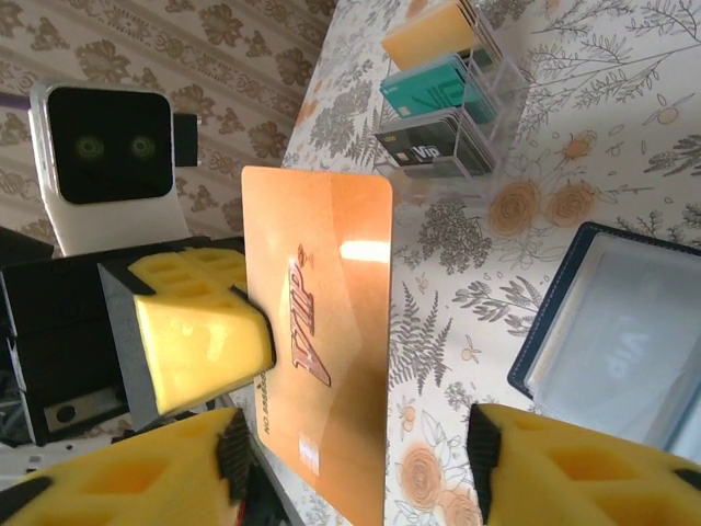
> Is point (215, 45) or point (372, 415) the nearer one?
point (372, 415)
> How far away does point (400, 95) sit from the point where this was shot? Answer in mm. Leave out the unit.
345
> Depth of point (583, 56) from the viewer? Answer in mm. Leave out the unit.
279
